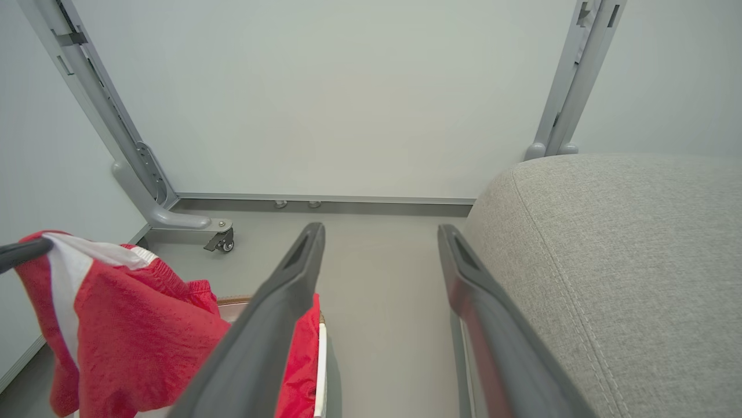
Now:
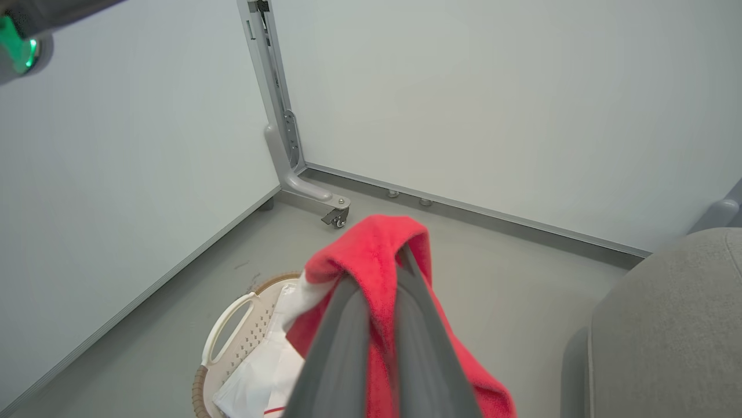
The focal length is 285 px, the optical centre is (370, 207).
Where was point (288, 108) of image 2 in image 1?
[139, 140]
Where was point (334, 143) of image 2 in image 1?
[202, 166]
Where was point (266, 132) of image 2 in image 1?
[115, 170]
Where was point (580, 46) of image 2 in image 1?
[390, 40]
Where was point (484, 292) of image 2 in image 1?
[377, 271]
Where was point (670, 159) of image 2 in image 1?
[485, 121]
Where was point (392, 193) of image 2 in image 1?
[279, 203]
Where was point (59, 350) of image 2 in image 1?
out of view
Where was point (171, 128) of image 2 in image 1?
out of view
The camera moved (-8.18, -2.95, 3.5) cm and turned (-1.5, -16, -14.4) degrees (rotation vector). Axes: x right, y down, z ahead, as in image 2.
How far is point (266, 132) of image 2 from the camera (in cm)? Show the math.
In image 1: (115, 170)
Lens distortion: too large to triangulate
Estimated depth ~ 68.5 cm
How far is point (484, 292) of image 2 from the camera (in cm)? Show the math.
In image 1: (377, 271)
Lens distortion: small
Corrected for the turn = (377, 271) rotated by (1.5, 16, 14.4) degrees = (442, 276)
Disparity in x = 442 - 484 = -42 px
Pixels from centre = 442 - 370 = 72 px
Depth = (focal length * move right - pixels from centre * move ahead) / disparity = (285 * (-8.18) - 72 * 3.5) / (-42) = (-2331.3 - 252) / (-42) = -2583.3 / (-42) = 61.5 cm
